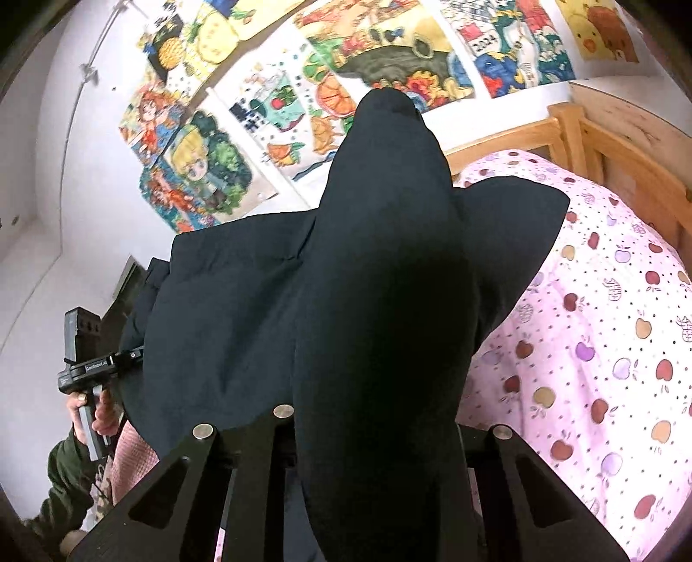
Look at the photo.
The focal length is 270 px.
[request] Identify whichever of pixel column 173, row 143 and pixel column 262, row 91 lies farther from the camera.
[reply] Probably pixel column 173, row 143.
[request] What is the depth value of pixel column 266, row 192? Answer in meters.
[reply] Looks like 0.684m.
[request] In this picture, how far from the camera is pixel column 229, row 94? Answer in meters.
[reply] I'd estimate 0.474m.
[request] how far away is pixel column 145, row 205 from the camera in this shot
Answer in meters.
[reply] 0.786m or so.
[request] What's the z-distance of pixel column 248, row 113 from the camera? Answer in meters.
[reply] 0.515m or so.
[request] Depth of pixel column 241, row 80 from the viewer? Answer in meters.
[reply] Approximately 0.446m.
